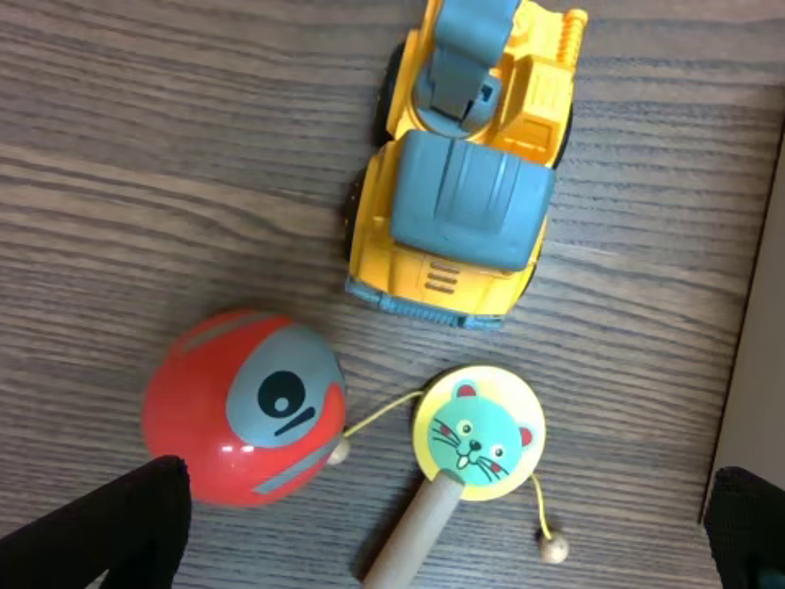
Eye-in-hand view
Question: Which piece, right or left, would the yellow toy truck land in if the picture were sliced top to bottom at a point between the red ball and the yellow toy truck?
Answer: right

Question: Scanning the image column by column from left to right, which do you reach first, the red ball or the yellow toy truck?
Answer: the red ball

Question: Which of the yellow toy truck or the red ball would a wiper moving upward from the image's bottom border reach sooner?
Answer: the red ball

